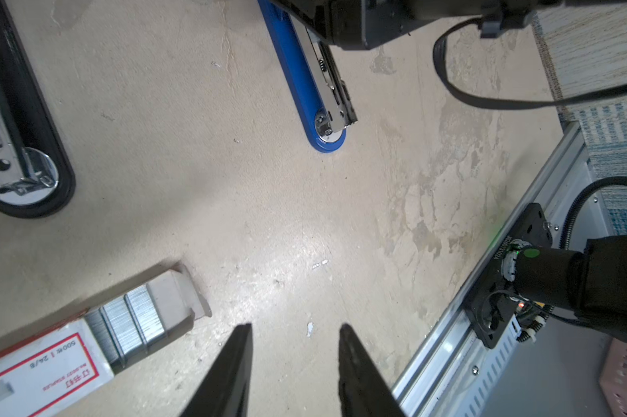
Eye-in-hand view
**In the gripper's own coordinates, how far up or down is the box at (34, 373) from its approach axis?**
Shift 5.5cm down.

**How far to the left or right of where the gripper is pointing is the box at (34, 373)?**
Looks like 13.2cm left.

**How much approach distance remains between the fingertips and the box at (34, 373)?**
Around 2.3cm forward.

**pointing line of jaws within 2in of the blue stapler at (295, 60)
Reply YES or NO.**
NO

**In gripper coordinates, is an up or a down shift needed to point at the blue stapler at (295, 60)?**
Shift up.

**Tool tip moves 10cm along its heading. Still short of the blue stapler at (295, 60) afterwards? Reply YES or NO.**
YES

